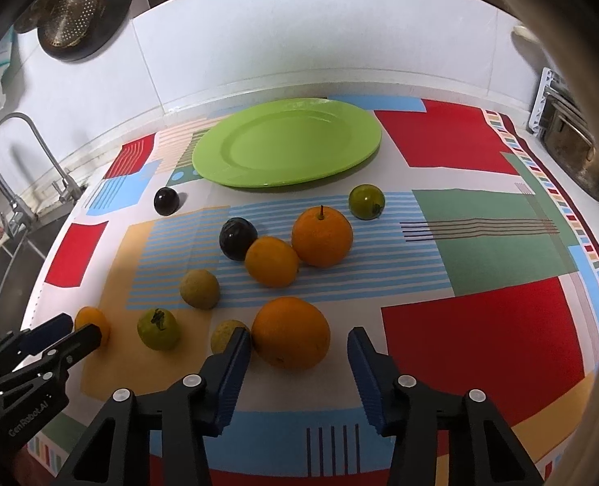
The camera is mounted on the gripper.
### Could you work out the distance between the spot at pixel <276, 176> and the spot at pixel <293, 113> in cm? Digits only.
15.7

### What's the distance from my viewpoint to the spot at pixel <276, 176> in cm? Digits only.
21.8

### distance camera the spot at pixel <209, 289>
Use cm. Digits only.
14.8

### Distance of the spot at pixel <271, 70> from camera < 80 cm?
Yes.

